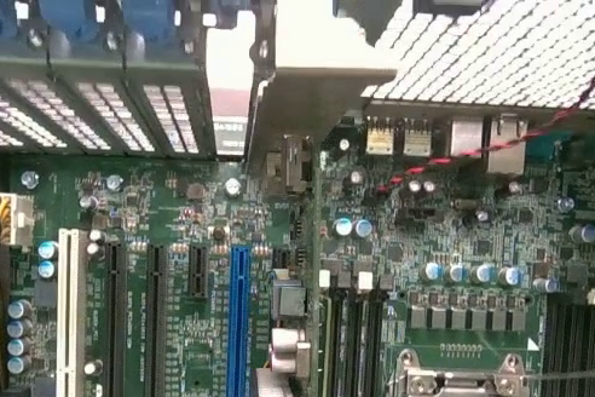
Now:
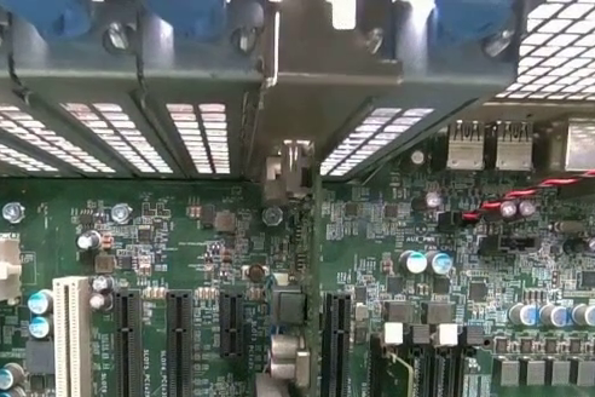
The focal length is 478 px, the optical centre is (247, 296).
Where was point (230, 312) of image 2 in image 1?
[197, 260]
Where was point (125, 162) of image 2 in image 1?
[119, 141]
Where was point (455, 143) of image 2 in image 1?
[372, 134]
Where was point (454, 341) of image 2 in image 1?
[370, 287]
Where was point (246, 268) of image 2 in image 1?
[211, 228]
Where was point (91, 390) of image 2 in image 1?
[85, 323]
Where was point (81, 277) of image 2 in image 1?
[81, 230]
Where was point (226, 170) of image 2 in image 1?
[196, 150]
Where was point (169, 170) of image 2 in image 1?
[153, 149]
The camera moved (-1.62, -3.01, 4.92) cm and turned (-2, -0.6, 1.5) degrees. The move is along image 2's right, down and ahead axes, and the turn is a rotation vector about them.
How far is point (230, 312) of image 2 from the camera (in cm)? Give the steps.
In image 1: (197, 260)
Lens distortion: small
Without the rotation = (197, 260) rotated by (2, 0.6, -1.5) degrees = (201, 244)
Shift in y = 244 − 312 = -68 px
Pixels from centre = 244 − 296 = -52 px
Depth = (focal length × move down − pixels from centre × move ahead) / shift = (478 × (-3.01) − (-52) × 4.92) / (-68) = (-1438.78 − (-255.84)) / (-68) = -1182.94 / (-68) = 17.4 cm
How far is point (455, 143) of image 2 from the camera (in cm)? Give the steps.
In image 1: (372, 134)
Lens distortion: small
Without the rotation = (372, 134) rotated by (2, 0.6, -1.5) degrees = (374, 111)
Shift in x = 374 − 455 = -81 px
Pixels from centre = 374 − 247 = 127 px
Depth = (focal length × move right − pixels from centre × move ahead) / shift = (478 × (-1.62) − 127 × 4.92) / (-81) = (-774.36 − 624.84) / (-81) = -1399.2 / (-81) = 17.3 cm
